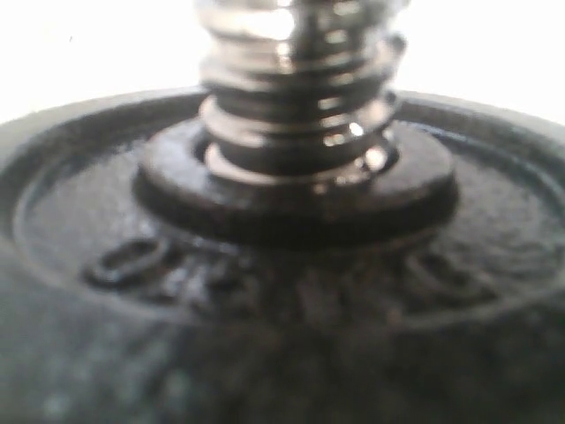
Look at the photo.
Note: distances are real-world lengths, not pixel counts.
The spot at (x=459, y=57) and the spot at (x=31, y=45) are 0.31 m apart.
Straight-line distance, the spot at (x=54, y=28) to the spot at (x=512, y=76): 0.32 m.
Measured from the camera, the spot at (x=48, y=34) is 0.33 m away.
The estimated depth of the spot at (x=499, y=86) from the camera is 0.27 m.
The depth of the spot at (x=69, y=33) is 0.33 m.
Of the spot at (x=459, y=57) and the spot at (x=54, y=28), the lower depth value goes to the spot at (x=459, y=57).
